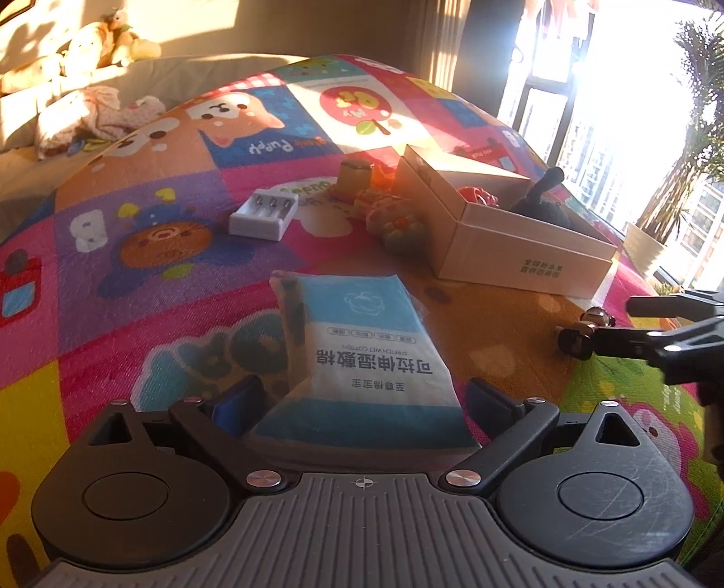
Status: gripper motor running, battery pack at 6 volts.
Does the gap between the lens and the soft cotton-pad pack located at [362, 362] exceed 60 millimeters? Yes.
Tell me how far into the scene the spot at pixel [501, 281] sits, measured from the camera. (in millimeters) 273
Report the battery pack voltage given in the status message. The battery pack is at 6 volts.
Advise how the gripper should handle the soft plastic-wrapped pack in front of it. Grip it gently by its sides so the soft wrapping isn't torn or the contents crushed.
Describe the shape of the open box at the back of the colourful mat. The box is rectangular with an open top.
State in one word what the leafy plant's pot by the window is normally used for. Planting
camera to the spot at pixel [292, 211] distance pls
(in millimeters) 310
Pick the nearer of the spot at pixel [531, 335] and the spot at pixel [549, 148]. spot at pixel [531, 335]
